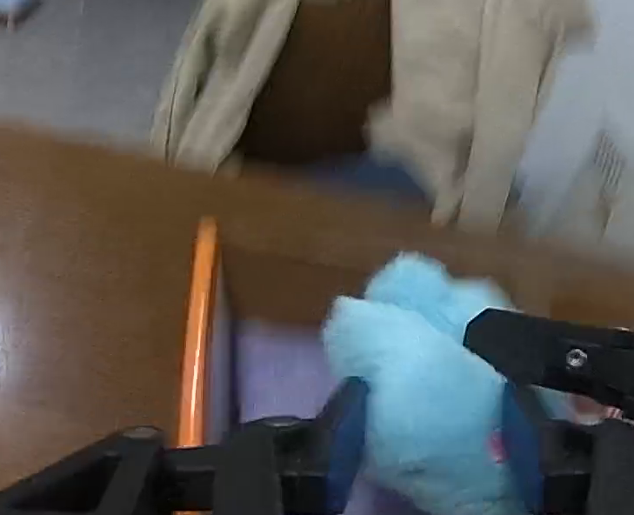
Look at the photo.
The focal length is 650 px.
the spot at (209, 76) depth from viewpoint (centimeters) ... 84.5
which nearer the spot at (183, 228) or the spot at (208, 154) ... spot at (183, 228)
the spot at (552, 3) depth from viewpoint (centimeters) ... 80.8
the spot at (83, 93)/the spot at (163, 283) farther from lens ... spot at (83, 93)
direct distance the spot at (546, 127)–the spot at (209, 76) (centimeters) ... 102.8
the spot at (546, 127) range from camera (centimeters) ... 156.1
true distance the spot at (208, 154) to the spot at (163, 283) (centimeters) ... 58.9
